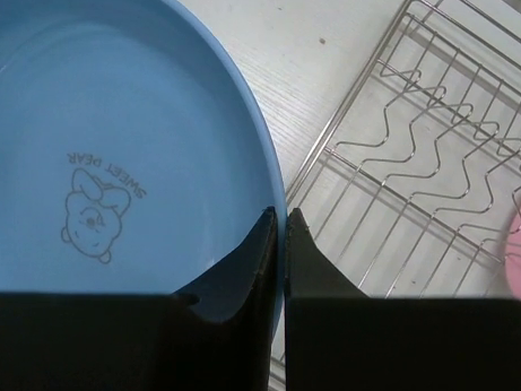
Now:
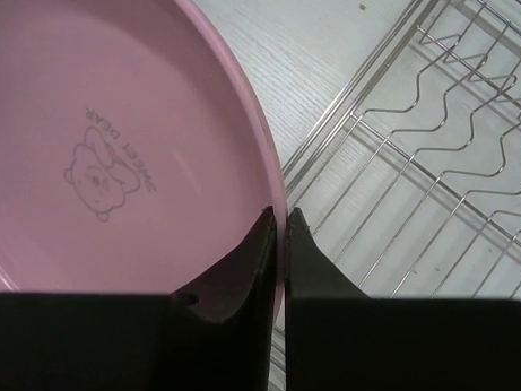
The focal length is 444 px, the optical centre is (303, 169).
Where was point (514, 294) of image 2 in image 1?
[486, 294]
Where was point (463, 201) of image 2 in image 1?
[433, 218]
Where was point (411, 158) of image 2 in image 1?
[383, 184]
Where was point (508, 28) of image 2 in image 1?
[458, 54]
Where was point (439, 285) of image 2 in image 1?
[420, 293]
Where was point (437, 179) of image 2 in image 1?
[408, 200]
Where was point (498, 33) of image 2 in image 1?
[451, 58]
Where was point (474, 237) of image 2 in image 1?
[445, 250]
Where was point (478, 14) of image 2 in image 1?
[431, 42]
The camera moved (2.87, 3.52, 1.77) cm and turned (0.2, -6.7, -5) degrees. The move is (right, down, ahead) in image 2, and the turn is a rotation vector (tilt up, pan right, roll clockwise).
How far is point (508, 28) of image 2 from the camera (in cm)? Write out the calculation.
Match in image 1: (458, 54)
Lens distortion: small
With the camera's turn undone = (458, 54) rotated by (-0.2, 6.7, 5) degrees = (529, 67)
Shift in y = 67 - 28 = 39 px
Pixels from centre = 67 - 169 = -102 px
Depth = (focal length · move down - pixels from centre · move ahead) / shift = (444 · 3.52 - (-102) · 1.77) / 39 = (1562.88 - (-180.54)) / 39 = 1743.42 / 39 = 44.7 cm
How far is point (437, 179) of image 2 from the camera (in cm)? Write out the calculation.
Match in image 1: (408, 200)
Lens distortion: small
With the camera's turn undone = (408, 200) rotated by (-0.2, 6.7, 5) degrees = (461, 214)
Shift in y = 214 - 179 = 35 px
Pixels from centre = 214 - 169 = 45 px
Depth = (focal length · move down - pixels from centre · move ahead) / shift = (444 · 3.52 - 45 · 1.77) / 35 = (1562.88 - 79.65) / 35 = 1483.23 / 35 = 42.4 cm
